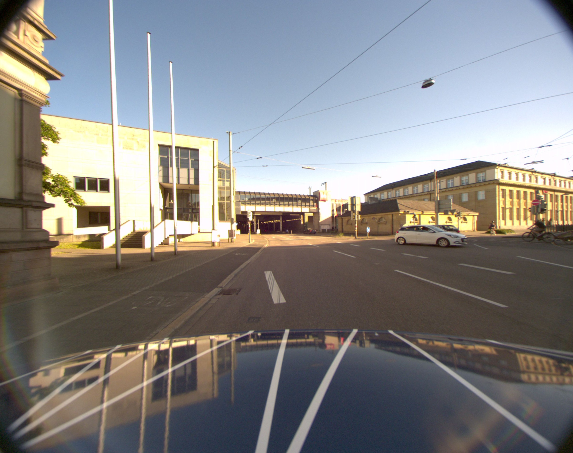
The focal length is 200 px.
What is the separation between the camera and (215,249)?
46.8 ft

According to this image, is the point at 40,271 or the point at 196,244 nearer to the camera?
the point at 40,271

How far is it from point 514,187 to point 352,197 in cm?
4418

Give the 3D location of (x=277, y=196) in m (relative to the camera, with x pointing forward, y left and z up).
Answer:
(49.48, 2.41, 7.95)

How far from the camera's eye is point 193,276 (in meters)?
6.73

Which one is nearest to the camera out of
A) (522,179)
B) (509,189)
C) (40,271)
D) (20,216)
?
(20,216)

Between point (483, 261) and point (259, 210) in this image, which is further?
point (259, 210)

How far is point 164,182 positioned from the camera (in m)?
21.6

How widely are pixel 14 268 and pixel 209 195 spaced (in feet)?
62.5

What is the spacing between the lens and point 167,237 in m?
16.4

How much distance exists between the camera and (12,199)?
160 inches

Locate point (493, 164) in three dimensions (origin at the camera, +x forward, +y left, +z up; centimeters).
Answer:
(4054, -4140, 1297)

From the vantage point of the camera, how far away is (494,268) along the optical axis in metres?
7.04

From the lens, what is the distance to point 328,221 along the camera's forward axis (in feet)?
179

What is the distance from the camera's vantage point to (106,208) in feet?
66.5

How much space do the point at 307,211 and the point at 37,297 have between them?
1962 inches

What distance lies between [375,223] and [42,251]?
122 feet

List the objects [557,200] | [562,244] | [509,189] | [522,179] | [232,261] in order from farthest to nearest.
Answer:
[557,200], [522,179], [509,189], [562,244], [232,261]

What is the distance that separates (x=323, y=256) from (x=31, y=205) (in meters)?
10.2

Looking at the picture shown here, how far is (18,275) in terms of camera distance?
404 centimetres

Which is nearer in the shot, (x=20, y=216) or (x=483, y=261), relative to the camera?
(x=20, y=216)

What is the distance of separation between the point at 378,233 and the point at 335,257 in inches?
1085

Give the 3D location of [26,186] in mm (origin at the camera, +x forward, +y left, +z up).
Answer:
(4222, 5482, 881)
